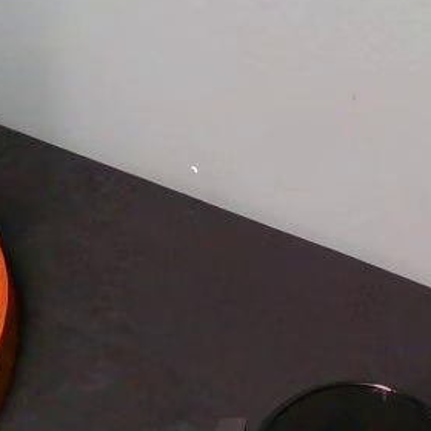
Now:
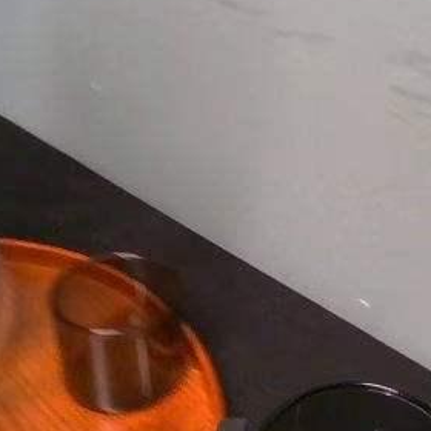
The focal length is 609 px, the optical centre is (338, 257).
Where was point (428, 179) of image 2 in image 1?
[218, 6]
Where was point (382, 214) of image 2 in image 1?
[184, 61]
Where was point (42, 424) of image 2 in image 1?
out of view
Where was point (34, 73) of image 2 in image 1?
out of view
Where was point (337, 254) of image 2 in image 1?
[153, 120]
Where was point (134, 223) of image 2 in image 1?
out of view
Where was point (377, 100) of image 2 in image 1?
out of view
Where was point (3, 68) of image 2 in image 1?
out of view
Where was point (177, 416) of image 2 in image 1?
out of view
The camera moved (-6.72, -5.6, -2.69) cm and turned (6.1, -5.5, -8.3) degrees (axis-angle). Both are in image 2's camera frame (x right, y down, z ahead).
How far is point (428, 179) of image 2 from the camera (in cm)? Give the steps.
Same point in image 1: (218, 6)
Lens distortion: small
With the camera's turn undone = (218, 6) rotated by (-6.1, 5.5, 8.3) degrees = (312, 71)
Shift in x = 312 - 428 = -116 px
Pixels from centre = 312 - 338 = -26 px
Depth = (focal length * move right - pixels from centre * move ahead) / shift = (609 * (-6.72) - (-26) * (-2.69)) / (-116) = (-4092.48 - 69.94) / (-116) = -4162.42 / (-116) = 35.9 cm
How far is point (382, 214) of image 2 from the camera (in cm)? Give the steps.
Same point in image 1: (184, 61)
Lens distortion: small
With the camera's turn undone = (184, 61) rotated by (-6.1, 5.5, 8.3) degrees = (272, 118)
Shift in x = 272 - 382 = -110 px
Pixels from centre = 272 - 338 = -66 px
Depth = (focal length * move right - pixels from centre * move ahead) / shift = (609 * (-6.72) - (-66) * (-2.69)) / (-110) = (-4092.48 - 177.54) / (-110) = -4270.02 / (-110) = 38.8 cm
